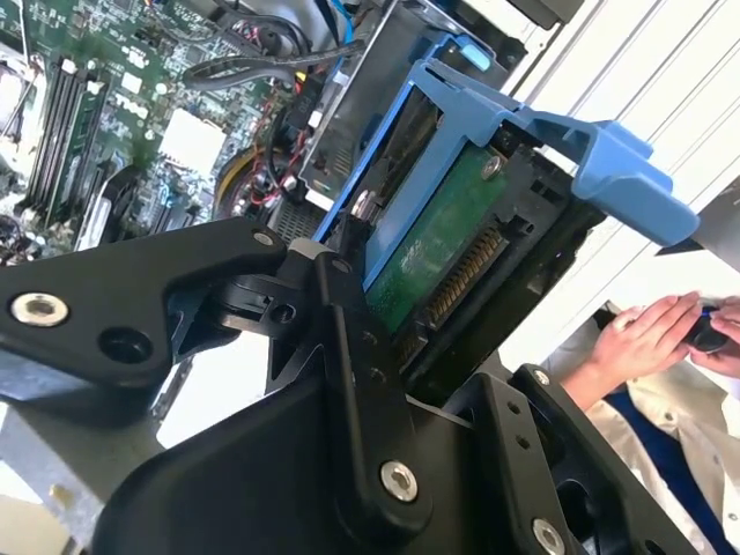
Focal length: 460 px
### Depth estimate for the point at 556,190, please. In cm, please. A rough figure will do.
I'd estimate 9 cm.

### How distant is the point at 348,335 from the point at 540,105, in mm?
Estimated: 375 mm.

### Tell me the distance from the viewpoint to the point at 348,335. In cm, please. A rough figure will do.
9 cm or so.

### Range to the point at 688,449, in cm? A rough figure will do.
I'd estimate 72 cm.

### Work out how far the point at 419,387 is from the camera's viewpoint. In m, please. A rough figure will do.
It's 0.11 m away.

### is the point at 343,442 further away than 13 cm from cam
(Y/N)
N

